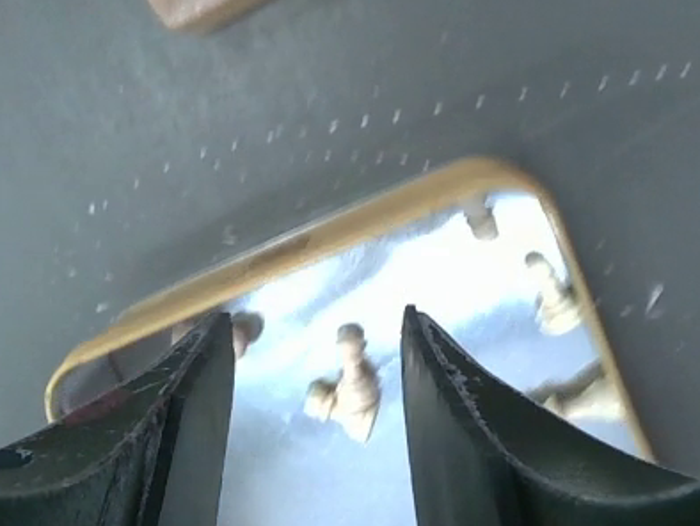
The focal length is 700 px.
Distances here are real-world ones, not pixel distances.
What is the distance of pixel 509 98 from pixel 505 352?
97mm

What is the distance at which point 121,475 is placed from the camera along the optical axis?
70 mm

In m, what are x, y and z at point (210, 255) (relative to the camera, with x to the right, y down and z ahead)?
(-0.055, -0.003, 0.276)

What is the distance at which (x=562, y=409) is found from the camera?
26.6 cm

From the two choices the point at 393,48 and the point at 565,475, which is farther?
the point at 393,48

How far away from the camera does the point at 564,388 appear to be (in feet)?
0.898

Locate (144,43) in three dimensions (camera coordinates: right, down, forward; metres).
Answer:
(-0.077, -0.082, 0.256)

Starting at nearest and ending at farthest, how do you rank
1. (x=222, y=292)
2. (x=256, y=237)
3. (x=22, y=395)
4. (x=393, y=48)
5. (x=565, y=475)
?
(x=565, y=475)
(x=222, y=292)
(x=393, y=48)
(x=256, y=237)
(x=22, y=395)

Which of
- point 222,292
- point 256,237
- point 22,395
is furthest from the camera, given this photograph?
point 22,395

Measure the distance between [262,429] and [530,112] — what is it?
16.4cm

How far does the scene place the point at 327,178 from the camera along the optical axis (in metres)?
0.264

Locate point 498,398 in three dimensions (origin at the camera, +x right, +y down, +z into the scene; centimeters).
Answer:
(2.1, 1.9, 9.9)

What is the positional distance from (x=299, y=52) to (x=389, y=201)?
65 millimetres

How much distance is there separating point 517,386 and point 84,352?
16.2 centimetres

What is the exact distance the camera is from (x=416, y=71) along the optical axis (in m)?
0.250

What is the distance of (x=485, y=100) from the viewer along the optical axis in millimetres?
251

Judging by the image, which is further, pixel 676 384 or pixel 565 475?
pixel 676 384

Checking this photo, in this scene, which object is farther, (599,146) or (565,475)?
(599,146)

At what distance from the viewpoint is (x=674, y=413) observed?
276 millimetres

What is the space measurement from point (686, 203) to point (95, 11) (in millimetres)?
230

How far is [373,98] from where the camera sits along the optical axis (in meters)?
0.254

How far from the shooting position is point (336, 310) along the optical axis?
0.274m

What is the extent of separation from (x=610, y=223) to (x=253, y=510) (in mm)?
188
